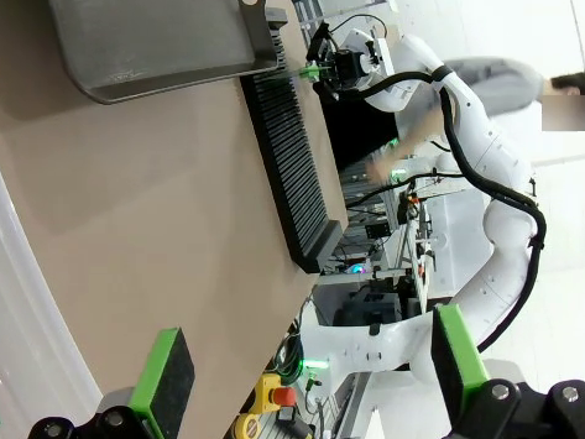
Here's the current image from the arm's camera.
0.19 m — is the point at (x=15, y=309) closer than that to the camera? nope
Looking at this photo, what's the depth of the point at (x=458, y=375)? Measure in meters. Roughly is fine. 0.10 m
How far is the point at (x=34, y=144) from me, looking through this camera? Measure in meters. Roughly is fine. 0.34 m
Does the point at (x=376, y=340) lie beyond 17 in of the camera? yep
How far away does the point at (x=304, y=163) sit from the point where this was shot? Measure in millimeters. 877 mm
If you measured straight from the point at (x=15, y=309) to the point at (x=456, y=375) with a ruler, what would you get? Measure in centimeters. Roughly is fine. 25 cm
